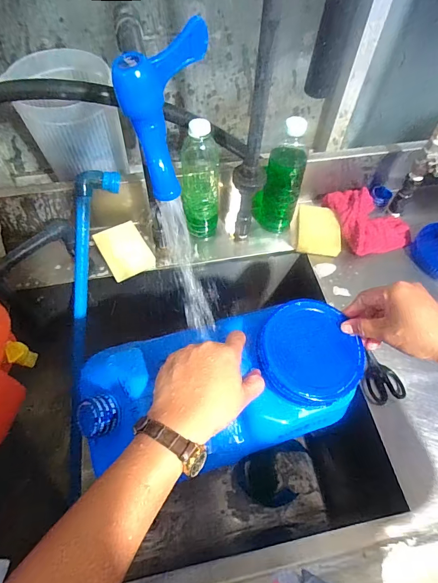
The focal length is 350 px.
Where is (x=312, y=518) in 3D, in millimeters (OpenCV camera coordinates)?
(191, 465, 716)

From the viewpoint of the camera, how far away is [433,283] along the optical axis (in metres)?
0.629

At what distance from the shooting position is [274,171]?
0.577 meters

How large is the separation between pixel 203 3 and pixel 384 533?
75.9 cm

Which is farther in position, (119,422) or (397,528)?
(397,528)

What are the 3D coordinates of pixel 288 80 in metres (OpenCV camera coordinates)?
(0.126, -0.386, 0.637)

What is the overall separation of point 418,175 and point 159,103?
53.8 centimetres

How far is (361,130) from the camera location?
71.6cm

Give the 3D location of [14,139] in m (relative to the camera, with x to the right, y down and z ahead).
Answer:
(-0.374, -0.279, 0.641)

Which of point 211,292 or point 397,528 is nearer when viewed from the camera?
point 397,528

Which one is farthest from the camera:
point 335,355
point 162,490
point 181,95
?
point 181,95

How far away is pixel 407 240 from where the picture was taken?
665 mm

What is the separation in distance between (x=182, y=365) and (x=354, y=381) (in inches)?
7.64

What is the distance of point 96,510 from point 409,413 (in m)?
0.436

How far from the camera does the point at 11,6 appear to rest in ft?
1.601

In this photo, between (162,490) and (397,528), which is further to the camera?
(397,528)

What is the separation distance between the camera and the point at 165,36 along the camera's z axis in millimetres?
545

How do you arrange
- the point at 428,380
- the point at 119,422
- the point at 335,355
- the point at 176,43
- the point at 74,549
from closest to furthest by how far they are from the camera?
the point at 176,43, the point at 74,549, the point at 119,422, the point at 335,355, the point at 428,380

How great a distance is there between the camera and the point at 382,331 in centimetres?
36.8

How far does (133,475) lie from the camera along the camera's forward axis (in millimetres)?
267

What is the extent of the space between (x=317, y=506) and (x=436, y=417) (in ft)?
1.210

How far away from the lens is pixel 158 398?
317 mm

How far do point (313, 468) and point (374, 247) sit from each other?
0.482 m
